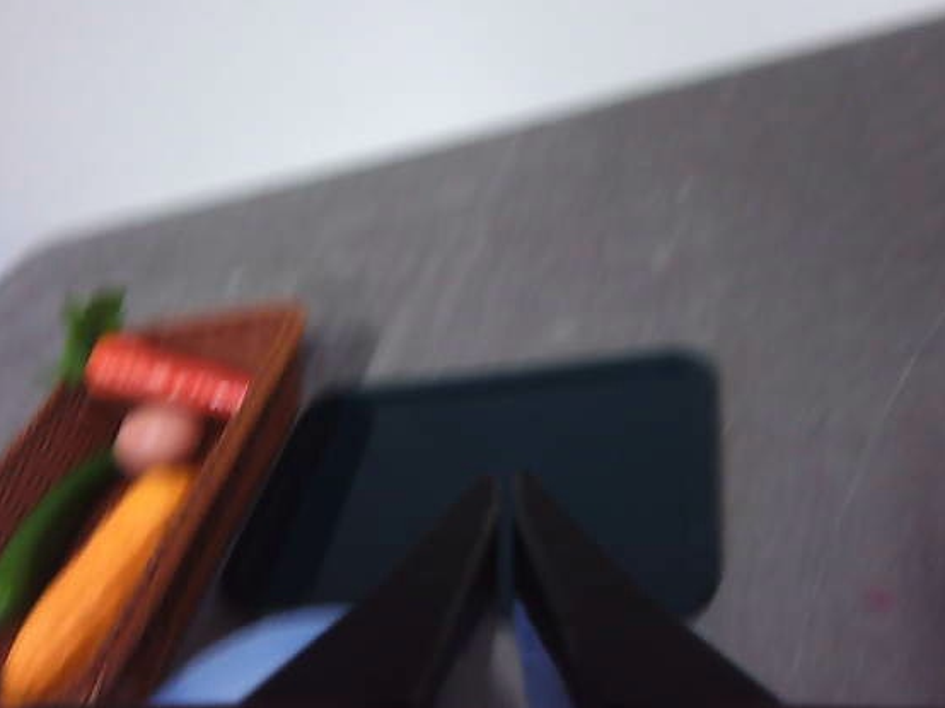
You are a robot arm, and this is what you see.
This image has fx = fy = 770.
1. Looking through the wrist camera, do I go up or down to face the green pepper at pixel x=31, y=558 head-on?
down
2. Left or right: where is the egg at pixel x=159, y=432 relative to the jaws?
left
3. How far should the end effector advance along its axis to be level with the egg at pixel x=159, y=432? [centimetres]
31.8
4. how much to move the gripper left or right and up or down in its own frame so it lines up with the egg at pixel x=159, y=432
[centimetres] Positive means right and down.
-21.4, 17.4
